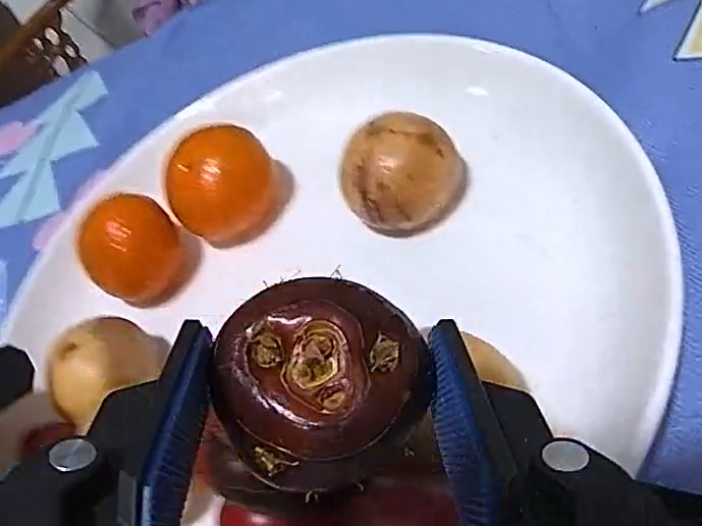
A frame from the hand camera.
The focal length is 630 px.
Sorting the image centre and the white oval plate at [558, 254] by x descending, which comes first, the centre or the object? The object
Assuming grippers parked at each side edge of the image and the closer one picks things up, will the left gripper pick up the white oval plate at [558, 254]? No
